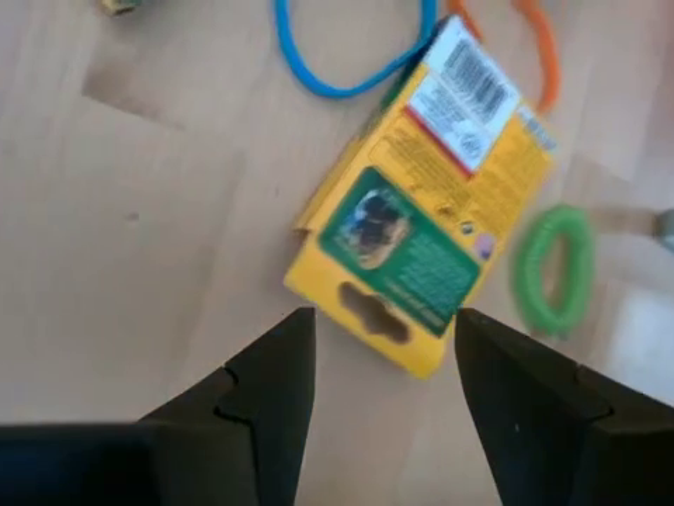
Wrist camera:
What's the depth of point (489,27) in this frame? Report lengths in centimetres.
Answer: 18.0
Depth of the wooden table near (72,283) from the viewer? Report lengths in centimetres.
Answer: 12.8
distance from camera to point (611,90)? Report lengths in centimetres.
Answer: 21.3
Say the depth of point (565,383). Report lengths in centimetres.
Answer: 6.9
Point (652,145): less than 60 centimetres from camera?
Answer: yes
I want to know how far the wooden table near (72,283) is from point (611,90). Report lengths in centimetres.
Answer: 23.8
